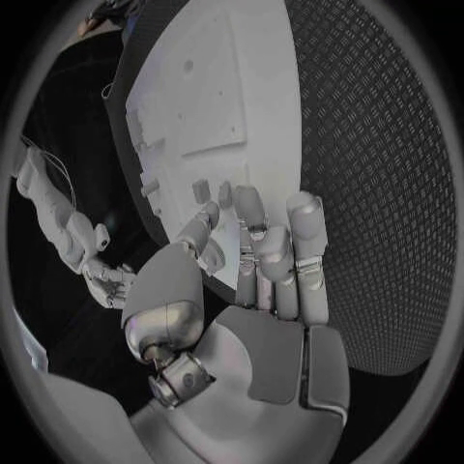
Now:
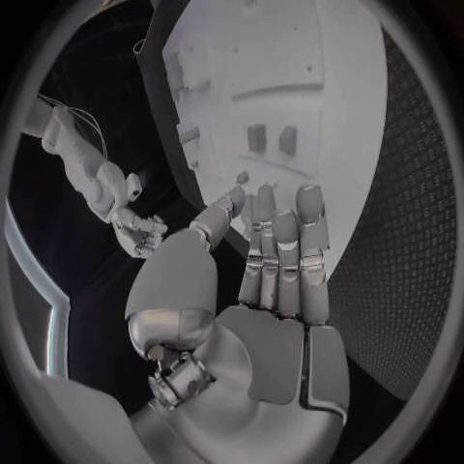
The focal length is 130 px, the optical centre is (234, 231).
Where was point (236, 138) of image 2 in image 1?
[188, 191]
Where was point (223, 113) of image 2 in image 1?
[176, 169]
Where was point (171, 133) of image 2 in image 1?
[136, 181]
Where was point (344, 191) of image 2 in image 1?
[277, 224]
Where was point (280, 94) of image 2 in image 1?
[216, 152]
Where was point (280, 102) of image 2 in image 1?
[217, 160]
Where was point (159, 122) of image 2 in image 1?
[124, 168]
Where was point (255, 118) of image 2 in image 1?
[199, 174]
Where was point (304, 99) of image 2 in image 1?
[233, 154]
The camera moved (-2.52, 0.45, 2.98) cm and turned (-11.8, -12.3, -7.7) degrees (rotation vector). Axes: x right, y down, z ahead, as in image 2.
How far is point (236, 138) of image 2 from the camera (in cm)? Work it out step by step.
In image 1: (188, 191)
Lens distortion: too large to triangulate
Depth ≈ 17.0 cm
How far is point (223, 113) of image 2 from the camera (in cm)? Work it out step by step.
In image 1: (176, 169)
Lens distortion: too large to triangulate
Depth ≈ 16.1 cm
